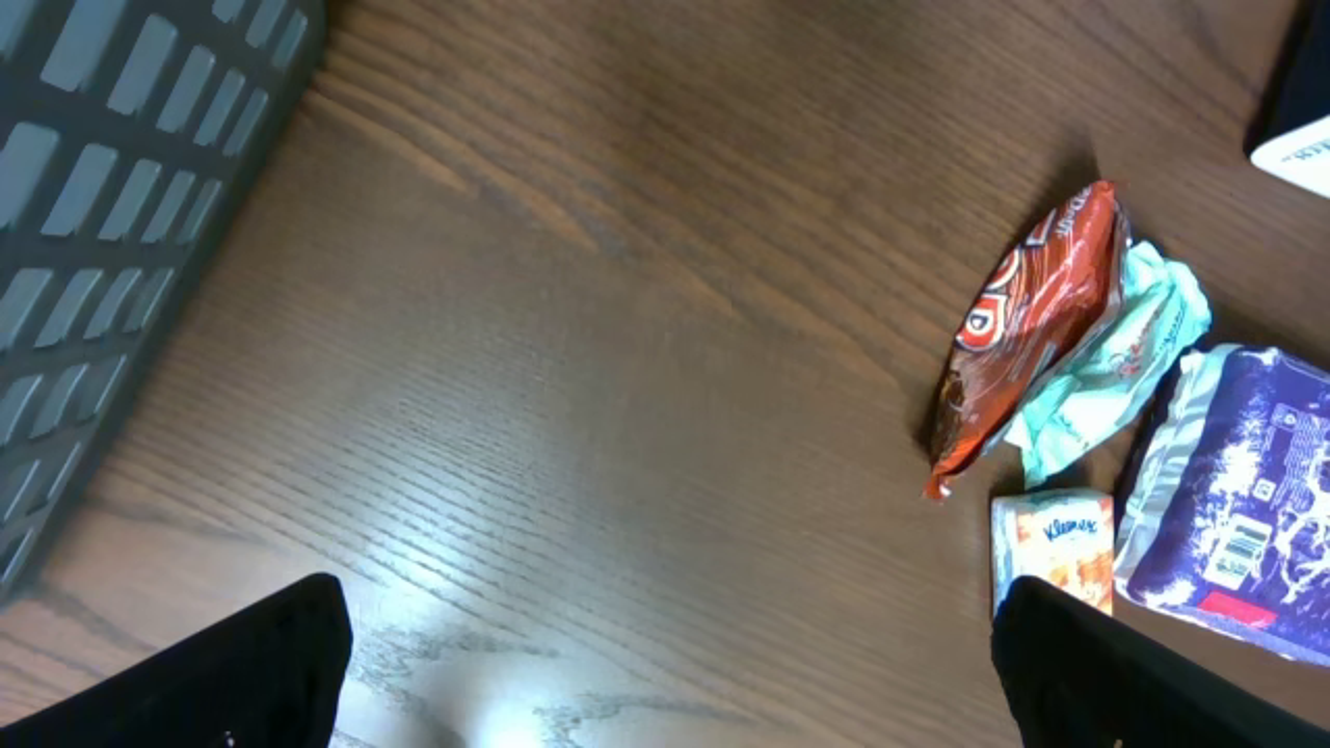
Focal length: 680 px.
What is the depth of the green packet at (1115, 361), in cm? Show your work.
Actual size: about 12.3 cm
Edge pixels: (1027, 485), (1183, 267)
Size in pixels = sqrt((1183 - 1027)^2 + (485 - 267)^2) = 268 px
Distance from the camera = focal length * actual size / size in pixels = 680 * 12.3 / 268 = 31.2 cm
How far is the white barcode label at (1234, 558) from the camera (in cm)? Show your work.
Actual size: about 3.3 cm
Edge pixels: (1221, 585), (1254, 520)
Size in pixels = sqrt((1254 - 1221)^2 + (585 - 520)^2) = 73 px
Distance from the camera = focal length * actual size / size in pixels = 680 * 3.3 / 73 = 30.7 cm
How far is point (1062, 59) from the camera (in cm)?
33.0
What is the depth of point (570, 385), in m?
0.315
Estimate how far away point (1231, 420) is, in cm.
30.6
